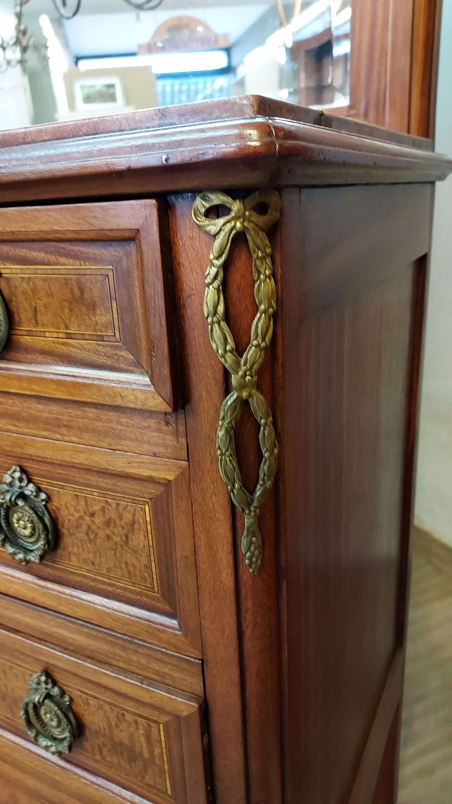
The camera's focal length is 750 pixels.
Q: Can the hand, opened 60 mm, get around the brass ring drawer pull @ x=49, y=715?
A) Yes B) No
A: A
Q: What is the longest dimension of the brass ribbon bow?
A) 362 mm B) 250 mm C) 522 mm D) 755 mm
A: B
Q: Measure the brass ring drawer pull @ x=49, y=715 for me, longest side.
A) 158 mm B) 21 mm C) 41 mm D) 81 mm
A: D
